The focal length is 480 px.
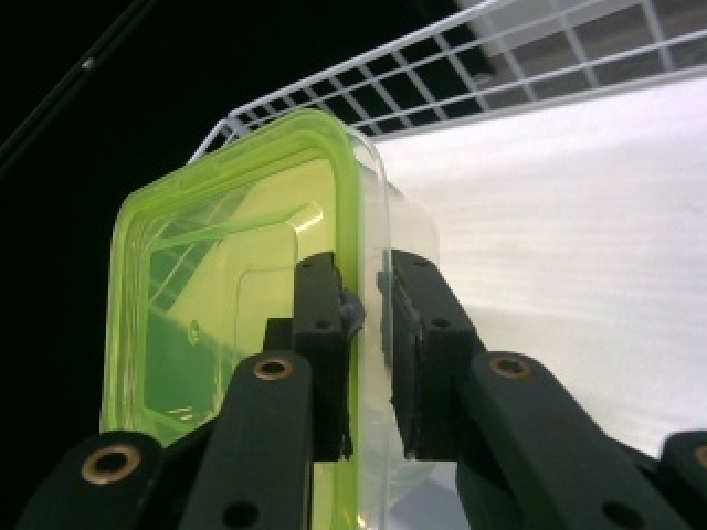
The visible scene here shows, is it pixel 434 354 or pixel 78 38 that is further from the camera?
pixel 78 38

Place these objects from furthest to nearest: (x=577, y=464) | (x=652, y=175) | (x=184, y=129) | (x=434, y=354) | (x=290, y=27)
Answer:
(x=290, y=27) → (x=184, y=129) → (x=652, y=175) → (x=434, y=354) → (x=577, y=464)

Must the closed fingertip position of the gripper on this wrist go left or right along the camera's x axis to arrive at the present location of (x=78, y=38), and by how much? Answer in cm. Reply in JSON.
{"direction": "left", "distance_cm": 62.0}

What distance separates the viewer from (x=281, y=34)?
1264mm

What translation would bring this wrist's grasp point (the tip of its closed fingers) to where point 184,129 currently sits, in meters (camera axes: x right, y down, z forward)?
(-0.417, -0.341, 1.040)

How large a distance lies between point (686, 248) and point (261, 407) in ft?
0.436

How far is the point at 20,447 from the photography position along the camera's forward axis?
99.8cm

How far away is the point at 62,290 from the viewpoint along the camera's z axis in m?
1.020

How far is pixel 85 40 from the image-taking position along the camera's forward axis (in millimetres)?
1040

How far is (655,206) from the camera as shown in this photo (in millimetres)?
154

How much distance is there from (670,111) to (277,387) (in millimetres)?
173

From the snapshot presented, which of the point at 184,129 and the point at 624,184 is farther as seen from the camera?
the point at 184,129

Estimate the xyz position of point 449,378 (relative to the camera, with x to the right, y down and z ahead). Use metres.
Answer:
(0.015, 0.018, 0.078)

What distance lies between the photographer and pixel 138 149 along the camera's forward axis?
109.3 cm

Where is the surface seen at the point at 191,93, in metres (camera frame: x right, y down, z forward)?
(-0.400, -0.422, 1.154)

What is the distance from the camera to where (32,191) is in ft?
3.196

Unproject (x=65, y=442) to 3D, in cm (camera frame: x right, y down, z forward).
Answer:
(-65.8, 40.7, 104.6)

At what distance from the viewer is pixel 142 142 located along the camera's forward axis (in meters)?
1.098

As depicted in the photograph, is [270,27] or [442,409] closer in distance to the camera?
[442,409]

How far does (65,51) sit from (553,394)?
126.4 cm

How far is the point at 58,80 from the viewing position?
3.329ft

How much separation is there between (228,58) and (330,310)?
1.272 metres

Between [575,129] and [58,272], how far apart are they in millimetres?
1104

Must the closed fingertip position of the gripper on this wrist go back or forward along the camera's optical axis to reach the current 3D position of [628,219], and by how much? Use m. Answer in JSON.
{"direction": "forward", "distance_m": 0.045}

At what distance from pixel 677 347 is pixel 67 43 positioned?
1256mm

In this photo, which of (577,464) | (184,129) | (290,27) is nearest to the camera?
(577,464)

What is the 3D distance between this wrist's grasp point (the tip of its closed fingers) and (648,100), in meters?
0.142
